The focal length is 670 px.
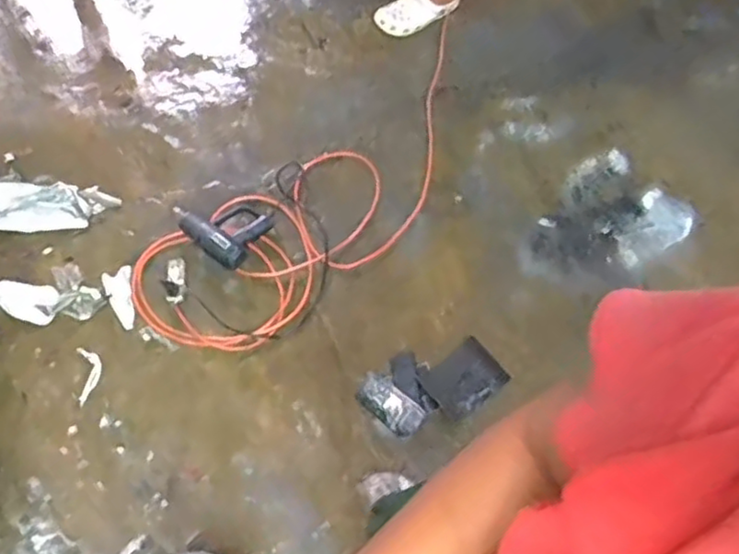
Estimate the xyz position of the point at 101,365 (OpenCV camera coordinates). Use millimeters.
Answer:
(-653, 217, 1604)

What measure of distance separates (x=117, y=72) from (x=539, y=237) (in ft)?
4.608

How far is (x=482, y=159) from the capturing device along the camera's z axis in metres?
1.915

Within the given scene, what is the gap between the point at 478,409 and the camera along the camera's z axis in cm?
156.7

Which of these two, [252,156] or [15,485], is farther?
[252,156]

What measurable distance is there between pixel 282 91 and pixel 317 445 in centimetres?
106.2

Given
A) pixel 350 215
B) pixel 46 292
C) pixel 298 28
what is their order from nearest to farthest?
pixel 46 292, pixel 350 215, pixel 298 28

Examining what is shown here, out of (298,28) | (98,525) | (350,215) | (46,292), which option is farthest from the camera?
(298,28)

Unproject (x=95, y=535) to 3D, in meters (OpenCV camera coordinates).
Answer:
(-0.594, 0.559, 1.423)

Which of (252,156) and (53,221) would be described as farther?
(252,156)

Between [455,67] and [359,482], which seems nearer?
[359,482]

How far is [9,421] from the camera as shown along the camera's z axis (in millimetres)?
1524

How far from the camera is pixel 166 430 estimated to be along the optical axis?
5.139 feet

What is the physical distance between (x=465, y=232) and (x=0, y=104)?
56.32 inches

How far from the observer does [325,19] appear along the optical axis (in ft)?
6.866

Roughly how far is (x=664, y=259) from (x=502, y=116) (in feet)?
1.902

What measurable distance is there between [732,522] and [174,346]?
1.513 metres

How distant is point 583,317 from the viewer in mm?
1631

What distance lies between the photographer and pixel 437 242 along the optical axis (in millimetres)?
1727

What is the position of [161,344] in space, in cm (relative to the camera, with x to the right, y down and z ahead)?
(-51.1, 16.6, 162.4)

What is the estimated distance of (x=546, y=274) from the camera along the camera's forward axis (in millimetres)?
1729

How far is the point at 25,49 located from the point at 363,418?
1.597 m

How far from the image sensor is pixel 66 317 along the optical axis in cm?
165.4
